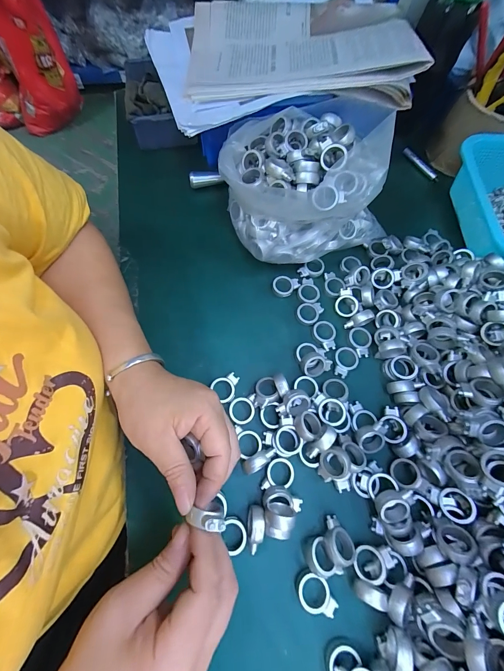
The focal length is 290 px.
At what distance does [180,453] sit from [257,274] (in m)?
0.224

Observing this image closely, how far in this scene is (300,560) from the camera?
278 mm

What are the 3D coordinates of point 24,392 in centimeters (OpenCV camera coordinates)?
(-13.3, 3.2, 16.7)

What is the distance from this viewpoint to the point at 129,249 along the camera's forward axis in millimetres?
363

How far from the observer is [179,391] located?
222 mm

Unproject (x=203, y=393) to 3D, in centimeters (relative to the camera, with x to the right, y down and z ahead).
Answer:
(-3.8, 4.2, 22.3)

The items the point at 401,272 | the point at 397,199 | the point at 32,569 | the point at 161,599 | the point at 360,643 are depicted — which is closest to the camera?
the point at 32,569

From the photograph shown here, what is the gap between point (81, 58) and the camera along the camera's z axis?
166.7 centimetres

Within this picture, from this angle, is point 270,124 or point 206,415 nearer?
point 206,415

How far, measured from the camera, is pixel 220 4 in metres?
0.365

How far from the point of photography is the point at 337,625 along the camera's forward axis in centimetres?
26.4

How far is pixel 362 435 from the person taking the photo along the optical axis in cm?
29.6

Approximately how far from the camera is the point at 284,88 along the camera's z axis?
309 mm

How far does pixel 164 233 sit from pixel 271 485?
1.081 ft

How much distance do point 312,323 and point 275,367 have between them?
0.069 m

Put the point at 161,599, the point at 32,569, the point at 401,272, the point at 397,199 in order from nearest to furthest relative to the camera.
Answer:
1. the point at 32,569
2. the point at 161,599
3. the point at 401,272
4. the point at 397,199

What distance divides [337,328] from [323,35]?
0.381 m

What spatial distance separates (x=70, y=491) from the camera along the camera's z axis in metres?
0.200

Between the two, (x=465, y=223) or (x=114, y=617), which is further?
(x=465, y=223)

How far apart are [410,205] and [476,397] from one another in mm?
303

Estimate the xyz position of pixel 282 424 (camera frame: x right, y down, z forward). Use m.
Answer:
(0.028, 0.083, 0.289)

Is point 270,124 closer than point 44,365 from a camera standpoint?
No

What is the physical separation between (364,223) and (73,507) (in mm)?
399
